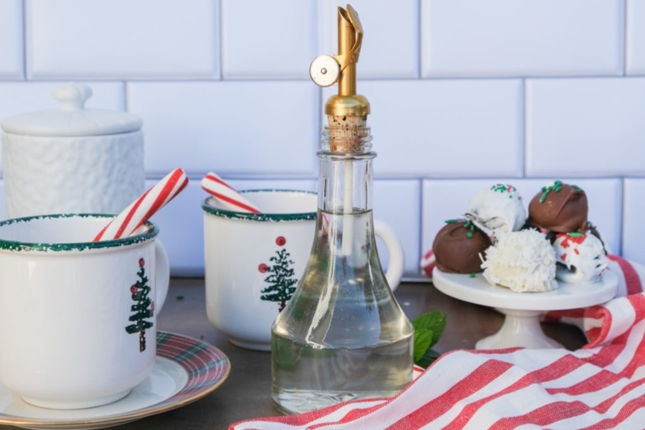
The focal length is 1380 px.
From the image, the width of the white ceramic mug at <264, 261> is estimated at 8.4 cm.
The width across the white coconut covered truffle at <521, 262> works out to 4.6 cm.
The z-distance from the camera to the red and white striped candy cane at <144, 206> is 83.5 cm.
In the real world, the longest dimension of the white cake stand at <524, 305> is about 12.0 cm.
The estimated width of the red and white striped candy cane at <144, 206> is 1.3 cm.
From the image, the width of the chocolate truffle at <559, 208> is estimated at 4.2 cm.
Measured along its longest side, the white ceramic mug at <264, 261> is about 12.9 cm.
